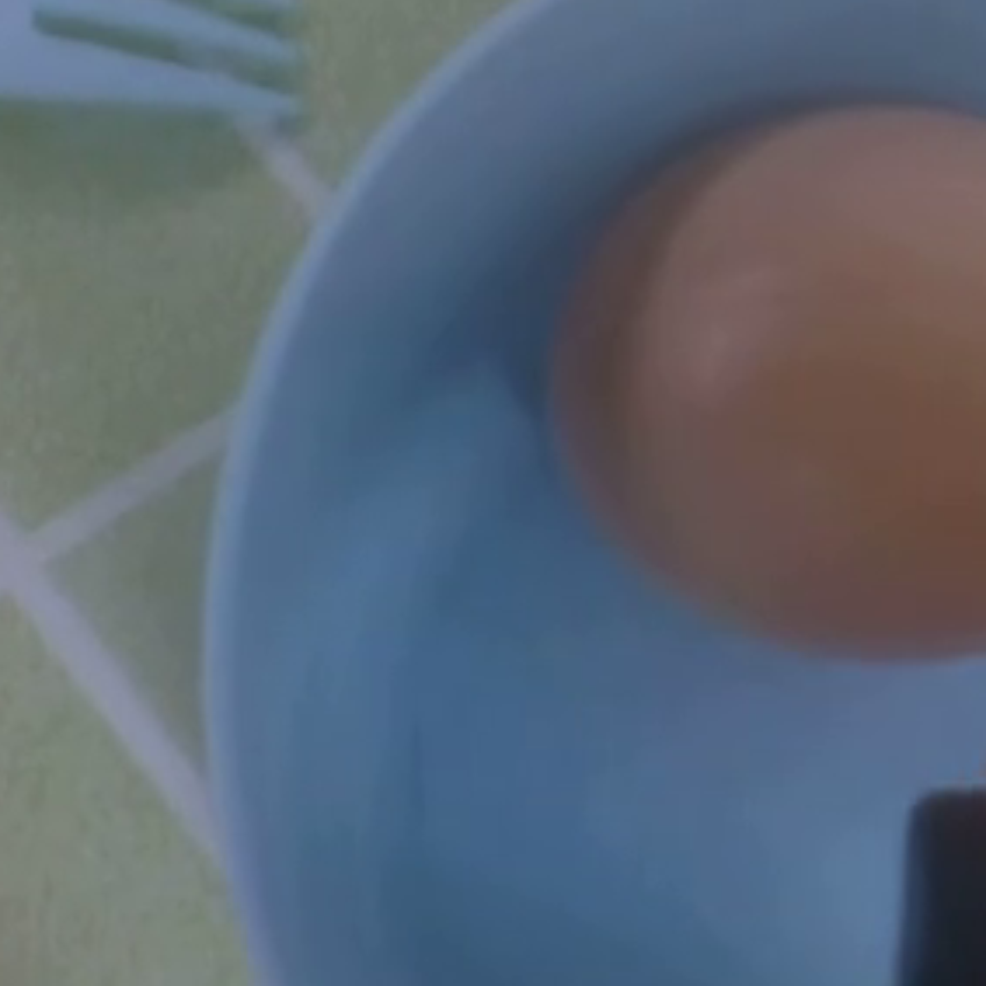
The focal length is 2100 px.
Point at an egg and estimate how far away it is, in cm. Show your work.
Location: (890, 384)
Opposite edges: (888, 109), (888, 656)
Span in the image = 656 − 109 = 547 px
True span ≈ 4.6 cm
Depth = focal length × true span / span in the image = 2100 × 4.6 / 547 = 17.7 cm
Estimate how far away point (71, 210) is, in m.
0.190
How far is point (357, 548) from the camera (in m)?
0.176
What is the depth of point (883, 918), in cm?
18.7
